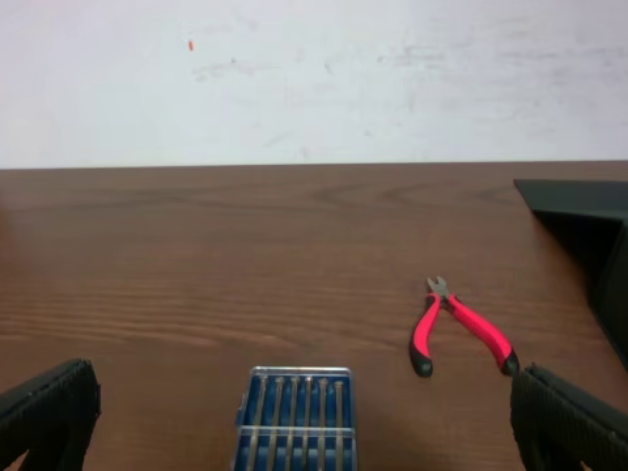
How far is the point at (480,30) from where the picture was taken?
51.3 cm
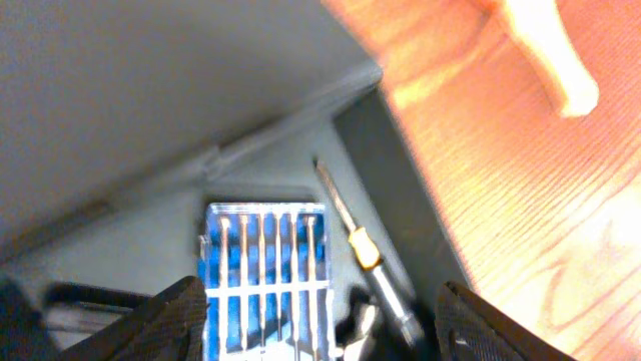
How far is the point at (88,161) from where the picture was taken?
12.4 cm
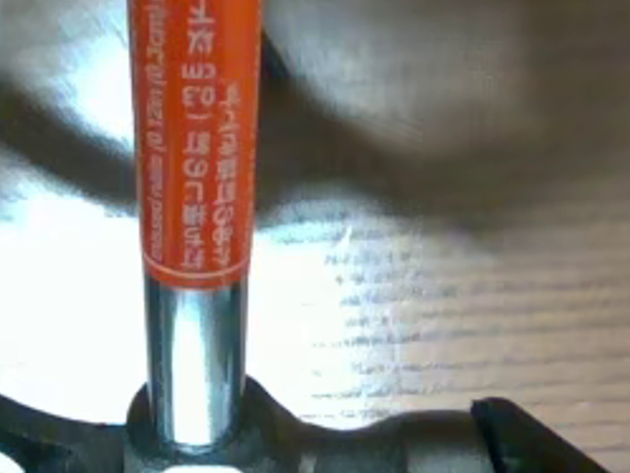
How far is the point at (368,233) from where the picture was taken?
11.5 cm
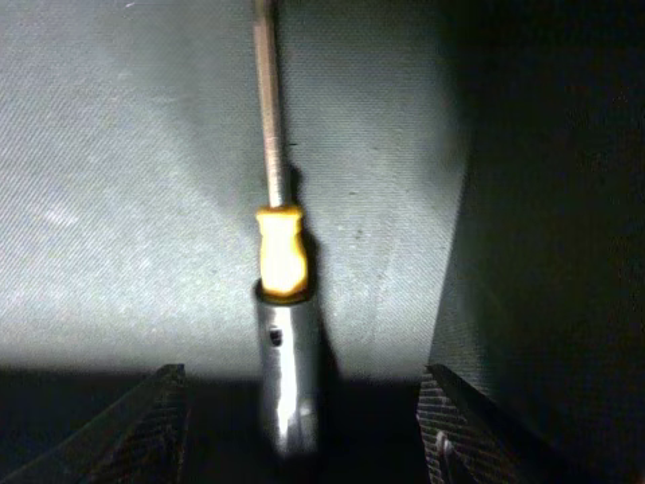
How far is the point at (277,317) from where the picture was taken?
12.4 cm
